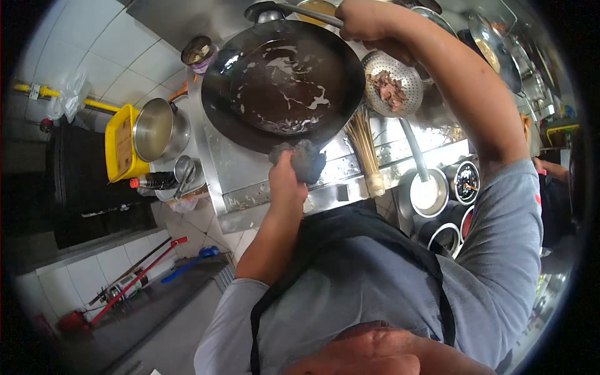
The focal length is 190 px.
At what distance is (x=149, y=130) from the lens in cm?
71.4

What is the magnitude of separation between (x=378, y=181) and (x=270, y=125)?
1.202ft

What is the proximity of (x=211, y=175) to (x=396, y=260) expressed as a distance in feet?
2.248

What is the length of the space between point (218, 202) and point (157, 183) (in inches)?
10.79

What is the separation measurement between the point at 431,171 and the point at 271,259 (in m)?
0.617

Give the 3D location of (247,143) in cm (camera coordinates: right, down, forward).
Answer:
(-10.4, -8.2, 44.3)

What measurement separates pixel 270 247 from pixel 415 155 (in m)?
0.498

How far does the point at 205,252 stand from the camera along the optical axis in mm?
1353

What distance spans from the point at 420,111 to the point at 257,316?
0.806 metres

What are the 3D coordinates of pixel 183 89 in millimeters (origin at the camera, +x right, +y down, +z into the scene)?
(-700, -576, 1001)

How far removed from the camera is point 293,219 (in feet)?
1.177

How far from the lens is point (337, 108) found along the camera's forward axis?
1.625 ft

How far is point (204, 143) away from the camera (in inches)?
27.56

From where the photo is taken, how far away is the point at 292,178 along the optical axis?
367mm

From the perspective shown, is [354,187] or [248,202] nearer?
[354,187]

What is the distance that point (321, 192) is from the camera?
636 millimetres

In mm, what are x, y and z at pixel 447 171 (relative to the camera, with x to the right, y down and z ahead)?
(594, -24, 557)

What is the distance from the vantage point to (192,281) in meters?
1.113

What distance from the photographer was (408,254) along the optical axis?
21.2cm

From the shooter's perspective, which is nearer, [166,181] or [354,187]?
[354,187]
